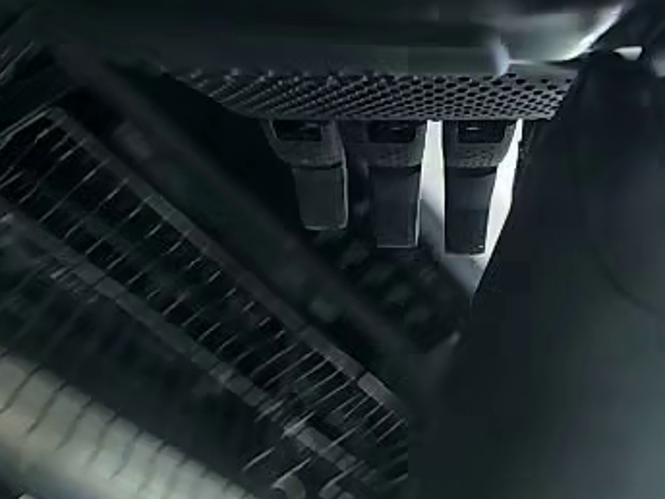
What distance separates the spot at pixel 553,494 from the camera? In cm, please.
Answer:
6.1 cm
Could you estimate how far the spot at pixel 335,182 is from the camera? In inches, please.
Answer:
6.9 in
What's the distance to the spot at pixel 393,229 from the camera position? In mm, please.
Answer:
187 mm
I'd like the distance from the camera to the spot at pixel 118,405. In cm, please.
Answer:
48.8 cm
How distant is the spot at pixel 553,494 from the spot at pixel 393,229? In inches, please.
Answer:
5.2 in
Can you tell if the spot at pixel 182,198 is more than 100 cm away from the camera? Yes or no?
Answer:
no
